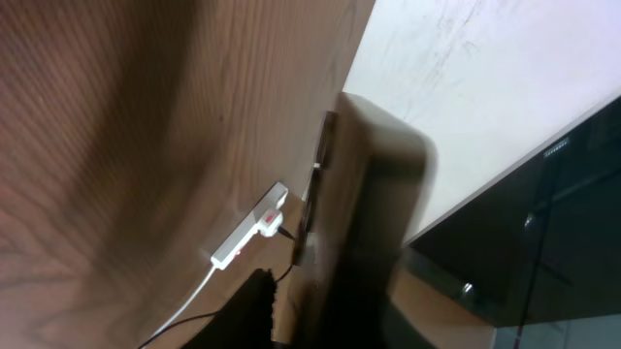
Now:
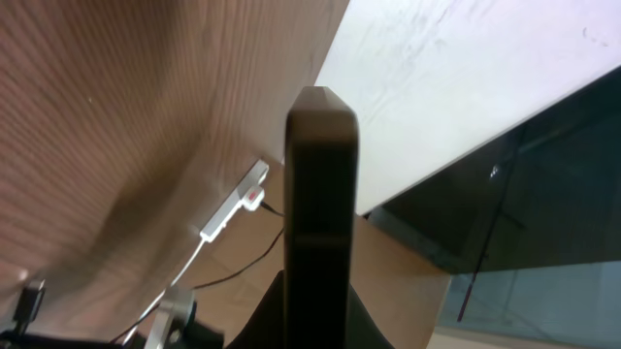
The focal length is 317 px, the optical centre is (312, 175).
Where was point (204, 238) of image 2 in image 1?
[215, 265]
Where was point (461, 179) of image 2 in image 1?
[501, 207]
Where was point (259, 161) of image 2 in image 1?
[278, 183]
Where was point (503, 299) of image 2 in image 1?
out of view
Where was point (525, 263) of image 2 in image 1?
[588, 312]
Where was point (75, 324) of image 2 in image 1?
[48, 338]
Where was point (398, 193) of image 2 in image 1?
[429, 226]
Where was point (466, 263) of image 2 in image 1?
[510, 314]
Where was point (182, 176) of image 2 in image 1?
[188, 164]
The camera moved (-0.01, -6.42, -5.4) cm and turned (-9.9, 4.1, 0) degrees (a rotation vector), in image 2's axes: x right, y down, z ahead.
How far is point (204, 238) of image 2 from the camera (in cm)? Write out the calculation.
Same point in image 1: (215, 265)
Lens distortion: small
With the camera's turn undone = (215, 265) rotated by (9.9, -4.1, 0) degrees = (193, 209)
Disparity in y = 209 - 238 = -29 px
Pixels from centre = 209 - 175 = 34 px
Depth = (focal length × move down - pixels from centre × move ahead) / disparity = (317 × (-6.42) - 34 × (-5.4)) / (-29) = (-2035.14 - (-183.6)) / (-29) = -1851.54 / (-29) = 63.8 cm
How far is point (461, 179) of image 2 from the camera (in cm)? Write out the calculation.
Same point in image 1: (501, 207)
Lens distortion: small
With the camera's turn undone = (501, 207) rotated by (9.9, -4.1, 0) degrees = (471, 152)
Disparity in y = 152 - 179 = -27 px
Pixels from centre = 152 - 175 = -23 px
Depth = (focal length × move down - pixels from centre × move ahead) / disparity = (317 × (-6.42) - (-23) × (-5.4)) / (-27) = (-2035.14 - 124.2) / (-27) = -2159.34 / (-27) = 80.0 cm
